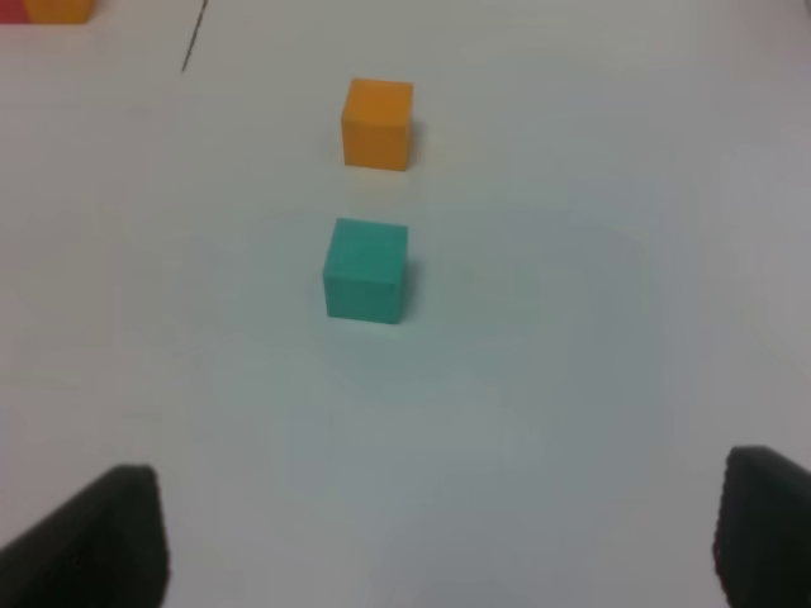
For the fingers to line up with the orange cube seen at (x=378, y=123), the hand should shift 9mm to the left.
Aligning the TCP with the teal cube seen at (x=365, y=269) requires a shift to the left.
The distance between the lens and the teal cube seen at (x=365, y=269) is 404mm.
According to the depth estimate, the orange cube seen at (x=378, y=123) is 480mm from the camera.
